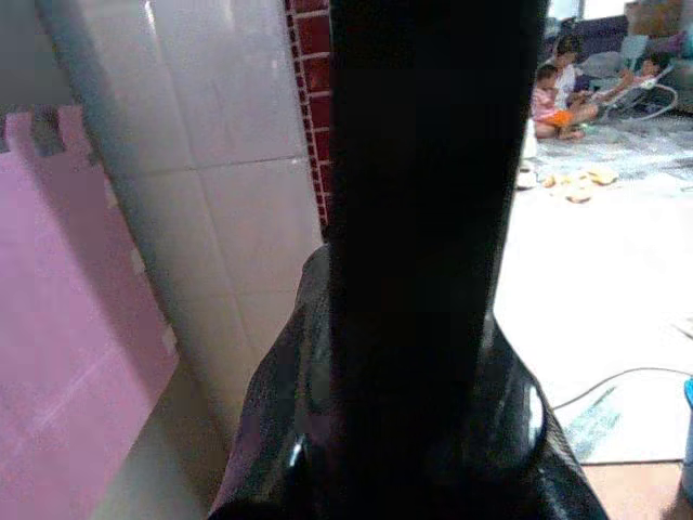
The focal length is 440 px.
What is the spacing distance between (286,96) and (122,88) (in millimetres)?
249

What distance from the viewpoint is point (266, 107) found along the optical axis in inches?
25.70

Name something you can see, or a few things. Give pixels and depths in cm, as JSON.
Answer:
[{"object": "dark handle", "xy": [417, 218], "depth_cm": 5.3}]

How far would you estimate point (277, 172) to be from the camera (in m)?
0.696

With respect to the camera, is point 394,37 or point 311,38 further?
point 311,38

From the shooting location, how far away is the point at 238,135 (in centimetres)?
67.8

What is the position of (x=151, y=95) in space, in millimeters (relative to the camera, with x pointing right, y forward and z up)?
(-296, 665, 241)

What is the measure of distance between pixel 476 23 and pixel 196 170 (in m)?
0.723

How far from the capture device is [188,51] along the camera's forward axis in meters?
0.632

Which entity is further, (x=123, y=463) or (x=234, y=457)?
(x=123, y=463)

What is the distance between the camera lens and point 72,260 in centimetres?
51.2

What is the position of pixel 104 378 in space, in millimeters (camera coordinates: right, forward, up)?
(-294, 532, -148)

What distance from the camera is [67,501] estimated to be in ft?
1.472

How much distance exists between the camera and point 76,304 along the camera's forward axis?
1.662ft

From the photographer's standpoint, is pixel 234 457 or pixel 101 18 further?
pixel 101 18

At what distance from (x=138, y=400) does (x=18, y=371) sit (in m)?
0.196

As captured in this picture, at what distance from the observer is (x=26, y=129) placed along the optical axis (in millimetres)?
476

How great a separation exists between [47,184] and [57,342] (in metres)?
0.175
